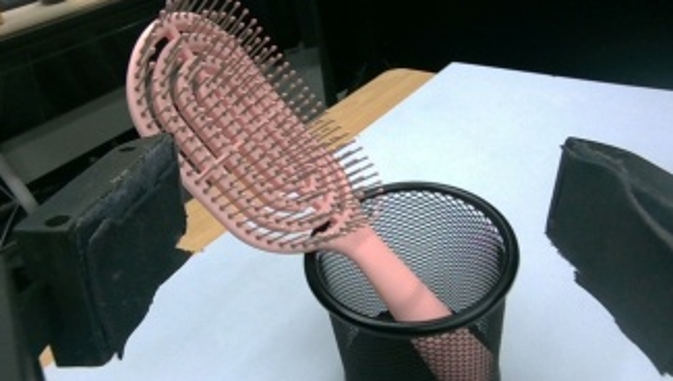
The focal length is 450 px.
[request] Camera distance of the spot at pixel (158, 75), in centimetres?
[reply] 17.7 cm.
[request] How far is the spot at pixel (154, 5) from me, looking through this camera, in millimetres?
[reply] 1014 mm.
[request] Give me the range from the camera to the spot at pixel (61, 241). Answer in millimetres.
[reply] 65 mm.
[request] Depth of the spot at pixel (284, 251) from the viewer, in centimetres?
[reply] 19.1 cm.
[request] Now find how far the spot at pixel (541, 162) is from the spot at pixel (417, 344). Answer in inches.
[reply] 10.7 in.
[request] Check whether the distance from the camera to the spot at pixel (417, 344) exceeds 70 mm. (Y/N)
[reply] Y.
